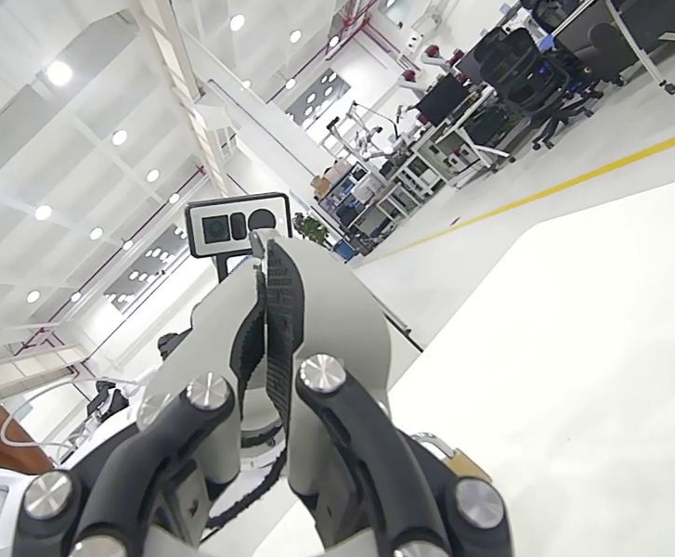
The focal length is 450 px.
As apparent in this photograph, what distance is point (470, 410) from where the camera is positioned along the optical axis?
459mm

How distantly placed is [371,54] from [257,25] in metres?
2.024

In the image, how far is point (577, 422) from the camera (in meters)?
0.341

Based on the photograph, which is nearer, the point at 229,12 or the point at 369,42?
the point at 229,12

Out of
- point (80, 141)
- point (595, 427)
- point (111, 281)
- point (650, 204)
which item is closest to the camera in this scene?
point (595, 427)

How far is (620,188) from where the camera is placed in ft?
8.194

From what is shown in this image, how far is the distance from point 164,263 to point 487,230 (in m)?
4.375

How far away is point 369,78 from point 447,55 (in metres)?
1.088

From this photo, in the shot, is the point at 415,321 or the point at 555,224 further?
the point at 415,321

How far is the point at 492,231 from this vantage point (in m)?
3.611

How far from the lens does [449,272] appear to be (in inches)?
144.97

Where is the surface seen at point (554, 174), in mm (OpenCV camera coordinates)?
(1596, -781, 3606)

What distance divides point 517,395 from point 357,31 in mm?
7341

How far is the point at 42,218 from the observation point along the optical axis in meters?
4.412

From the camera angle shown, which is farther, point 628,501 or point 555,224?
point 555,224

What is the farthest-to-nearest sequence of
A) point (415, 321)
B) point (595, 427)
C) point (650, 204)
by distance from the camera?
point (415, 321)
point (650, 204)
point (595, 427)

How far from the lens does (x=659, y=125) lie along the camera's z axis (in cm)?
271.3

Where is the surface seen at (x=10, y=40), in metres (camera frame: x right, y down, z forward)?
(-2.184, -1.647, 2.536)

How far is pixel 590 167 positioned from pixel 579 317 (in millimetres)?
3102

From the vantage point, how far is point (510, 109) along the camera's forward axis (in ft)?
15.452

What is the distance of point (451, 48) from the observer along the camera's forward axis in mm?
6520

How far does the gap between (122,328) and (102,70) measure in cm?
350.2

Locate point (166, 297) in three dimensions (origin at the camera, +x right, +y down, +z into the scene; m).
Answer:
(-2.351, 0.258, 5.950)
